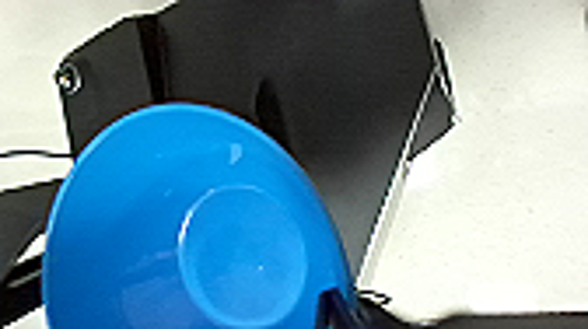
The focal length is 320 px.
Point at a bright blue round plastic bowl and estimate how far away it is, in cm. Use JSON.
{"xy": [194, 246], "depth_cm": 18.9}
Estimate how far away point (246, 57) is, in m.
0.493
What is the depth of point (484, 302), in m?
0.675
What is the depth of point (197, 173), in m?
0.184
